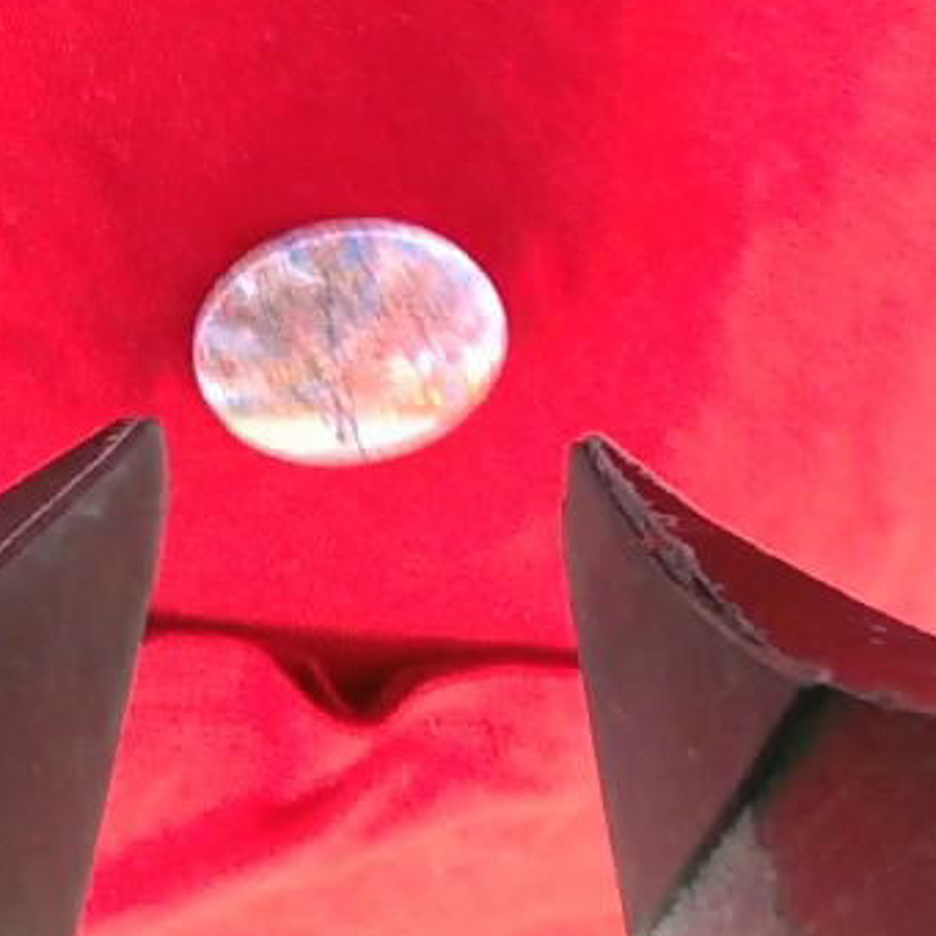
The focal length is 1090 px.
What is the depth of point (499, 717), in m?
0.218
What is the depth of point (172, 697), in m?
0.193
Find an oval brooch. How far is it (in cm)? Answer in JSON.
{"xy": [348, 339], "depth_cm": 15.3}
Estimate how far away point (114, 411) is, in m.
0.155
